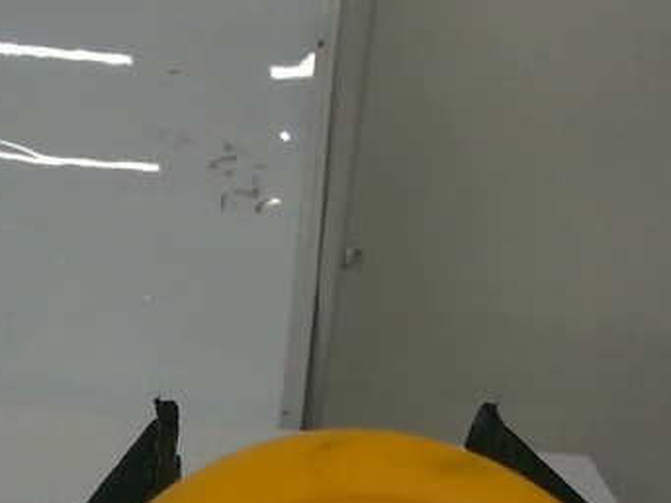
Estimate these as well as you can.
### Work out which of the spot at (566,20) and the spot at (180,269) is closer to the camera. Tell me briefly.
The spot at (180,269) sits closer.

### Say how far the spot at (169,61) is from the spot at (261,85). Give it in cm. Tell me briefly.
I get 8.0 centimeters.

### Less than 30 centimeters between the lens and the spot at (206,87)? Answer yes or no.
No.

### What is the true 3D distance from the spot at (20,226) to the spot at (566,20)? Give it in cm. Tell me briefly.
It's about 59.7 centimeters.

